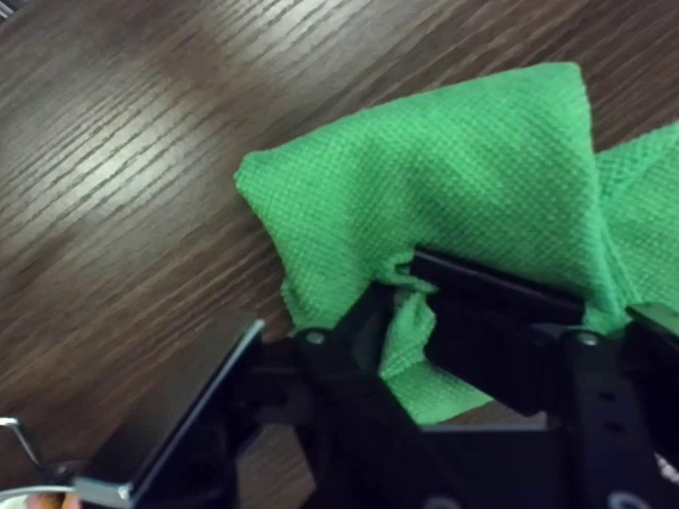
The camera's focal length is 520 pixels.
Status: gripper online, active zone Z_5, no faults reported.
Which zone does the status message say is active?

Zone Z_5

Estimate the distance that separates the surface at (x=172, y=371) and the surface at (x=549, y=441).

0.075 m

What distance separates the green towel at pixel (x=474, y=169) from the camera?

0.129 m

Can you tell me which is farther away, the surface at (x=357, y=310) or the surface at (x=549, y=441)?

the surface at (x=357, y=310)

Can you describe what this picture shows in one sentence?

A black robotic gripper is holding a bunched green cloth over a dark wood-grain surface.

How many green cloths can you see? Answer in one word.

One

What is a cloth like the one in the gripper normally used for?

Wiping or drying things

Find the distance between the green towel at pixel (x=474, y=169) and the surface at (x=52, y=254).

0.133 m

